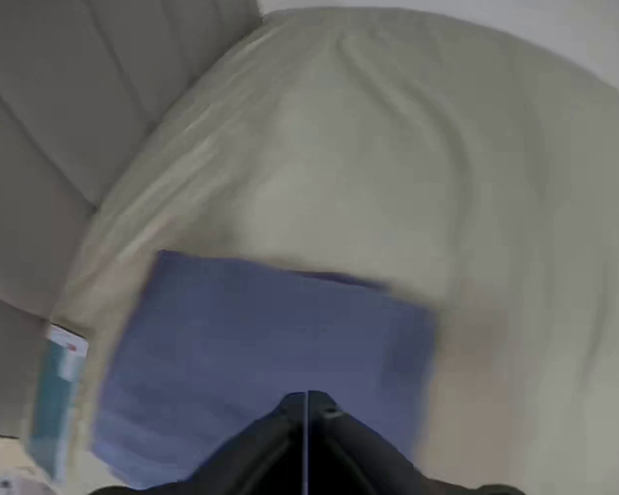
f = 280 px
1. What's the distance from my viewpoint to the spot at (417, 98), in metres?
0.356 m
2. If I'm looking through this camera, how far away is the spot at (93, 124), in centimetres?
27.8 cm
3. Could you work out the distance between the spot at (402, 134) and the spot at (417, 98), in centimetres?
10.1 cm
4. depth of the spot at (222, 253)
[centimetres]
25.0 cm
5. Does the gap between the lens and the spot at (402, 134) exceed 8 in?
yes
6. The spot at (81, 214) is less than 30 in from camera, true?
yes
